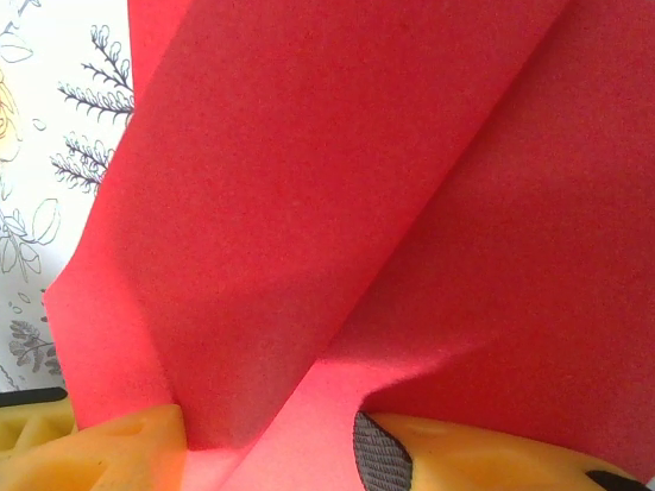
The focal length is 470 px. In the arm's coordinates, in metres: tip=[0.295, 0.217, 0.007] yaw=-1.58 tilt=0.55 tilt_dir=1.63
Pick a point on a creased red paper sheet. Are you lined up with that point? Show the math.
Creased red paper sheet: at (315, 98)
Where the gripper would land: (283, 422)
Offset right in the picture ~ 0.005 m
Offset up in the picture ~ 0.064 m
Picture right, in the arm's axes = (cos(yaw), sin(yaw)) = (cos(-1.58), sin(-1.58)) = (-0.009, -1.000)
Picture up, in the arm's axes = (-sin(yaw), cos(yaw)) = (1.000, -0.009)
Move = offset right * picture right + offset up * picture up = 0.005 * (-0.009, -1.000) + 0.064 * (1.000, -0.009) = (0.064, -0.006) m
Goal = tip + move = (0.295, 0.217) + (0.064, -0.006) = (0.359, 0.211) m
Distance to move = sqrt(0.064**2 + (-0.006)**2) = 0.064 m
Lined up (within 0.02 m)? 0.064 >= 0.02, so no
